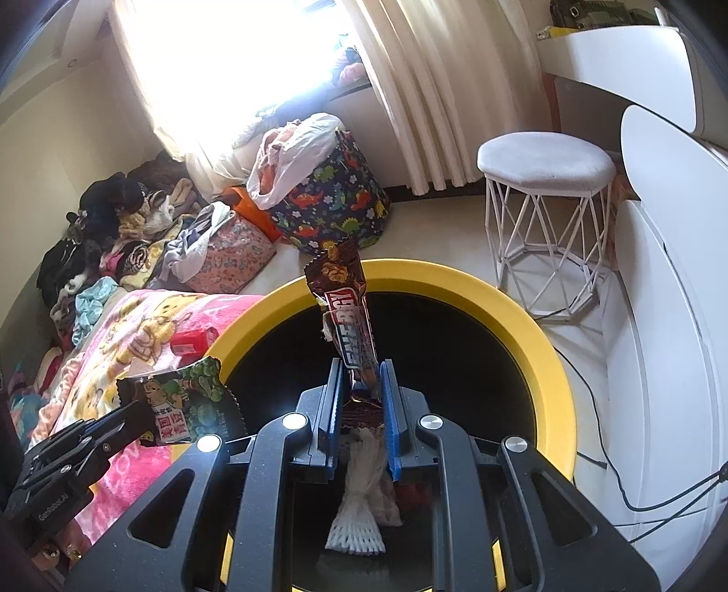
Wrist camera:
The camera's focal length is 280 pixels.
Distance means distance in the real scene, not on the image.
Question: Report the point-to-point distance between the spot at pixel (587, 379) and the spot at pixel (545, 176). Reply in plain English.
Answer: That's roughly 50.7 centimetres.

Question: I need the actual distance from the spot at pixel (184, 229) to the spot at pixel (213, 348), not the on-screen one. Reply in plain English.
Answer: I get 172.9 centimetres.

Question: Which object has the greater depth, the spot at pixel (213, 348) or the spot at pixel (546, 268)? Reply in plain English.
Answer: The spot at pixel (546, 268) lies farther out.

